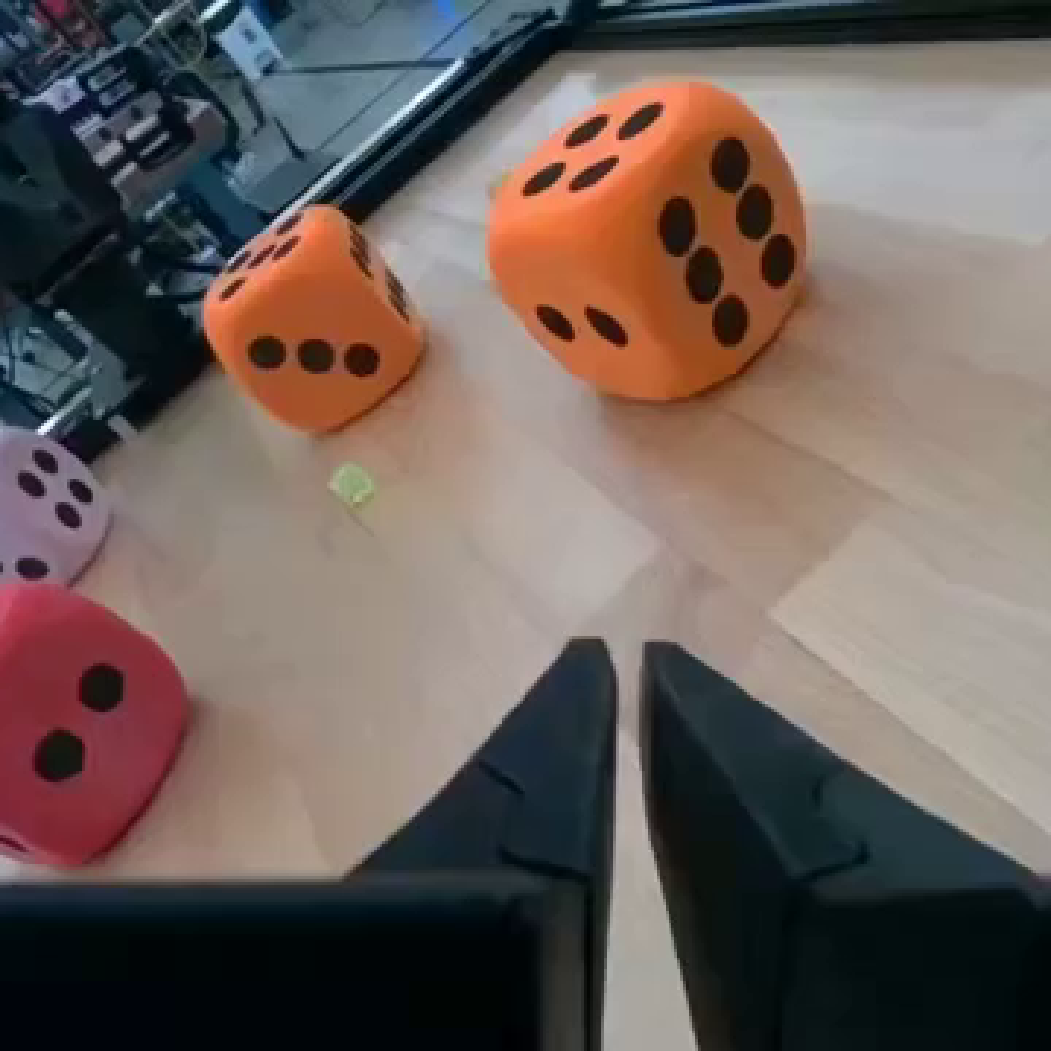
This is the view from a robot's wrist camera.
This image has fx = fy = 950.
If the red die at (27, 716) were shoved straight away from the orange die at (649, 229), which way would it slide in the camera's view, left or right?
Left.
If the photo were rotated 180 degrees, would the orange die at (649, 229) be to the right or left of the red die at (27, 716)?
Left.
